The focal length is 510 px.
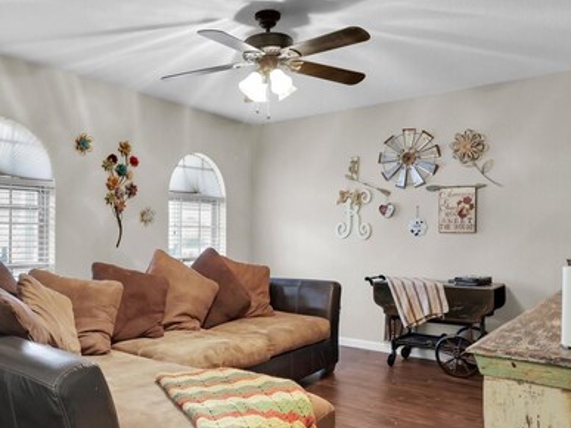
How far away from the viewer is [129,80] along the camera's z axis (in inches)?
162

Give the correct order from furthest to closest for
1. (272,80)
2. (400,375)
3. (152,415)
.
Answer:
(400,375) > (272,80) > (152,415)

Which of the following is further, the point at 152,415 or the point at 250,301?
the point at 250,301

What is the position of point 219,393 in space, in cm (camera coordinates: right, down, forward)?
(-26, 70, 193)

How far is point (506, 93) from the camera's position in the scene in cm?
461

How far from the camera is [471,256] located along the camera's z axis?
4.68 metres

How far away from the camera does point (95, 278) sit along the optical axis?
317 cm

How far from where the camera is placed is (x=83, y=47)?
3377 millimetres

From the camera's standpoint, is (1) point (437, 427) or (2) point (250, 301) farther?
(2) point (250, 301)

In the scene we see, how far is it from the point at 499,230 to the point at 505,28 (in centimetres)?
181

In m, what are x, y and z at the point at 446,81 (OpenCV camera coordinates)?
(1.29, -1.08, 4.52)

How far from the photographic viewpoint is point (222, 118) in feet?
18.0

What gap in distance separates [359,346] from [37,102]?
3673 millimetres

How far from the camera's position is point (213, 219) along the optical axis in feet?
18.0

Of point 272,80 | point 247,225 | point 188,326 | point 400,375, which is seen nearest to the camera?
point 272,80

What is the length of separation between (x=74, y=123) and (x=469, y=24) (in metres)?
2.85

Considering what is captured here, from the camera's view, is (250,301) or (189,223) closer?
(250,301)

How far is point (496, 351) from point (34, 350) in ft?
4.42

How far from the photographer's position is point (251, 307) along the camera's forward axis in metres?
4.02

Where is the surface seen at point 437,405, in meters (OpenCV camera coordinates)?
(0.99, 1.27, 3.48)

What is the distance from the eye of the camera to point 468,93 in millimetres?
4757

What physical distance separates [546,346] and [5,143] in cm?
359

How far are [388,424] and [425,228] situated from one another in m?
2.23
